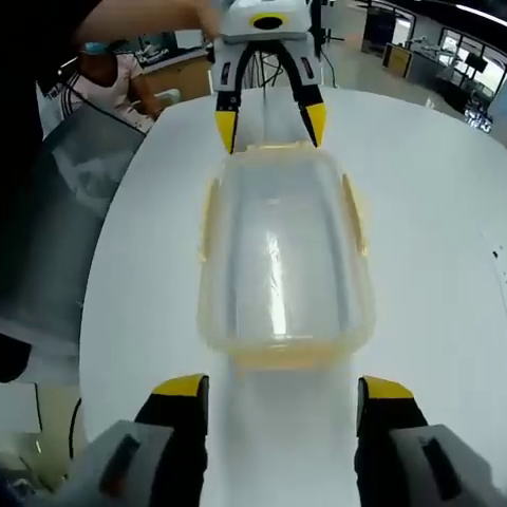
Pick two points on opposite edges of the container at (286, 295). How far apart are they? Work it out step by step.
Real size ≈ 17.1 cm
Opposite edges: (201, 256), (364, 256)
Size in pixels = 364 - 201 = 163 px
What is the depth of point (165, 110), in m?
0.396
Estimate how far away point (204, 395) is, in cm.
8.9
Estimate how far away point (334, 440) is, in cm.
15.2
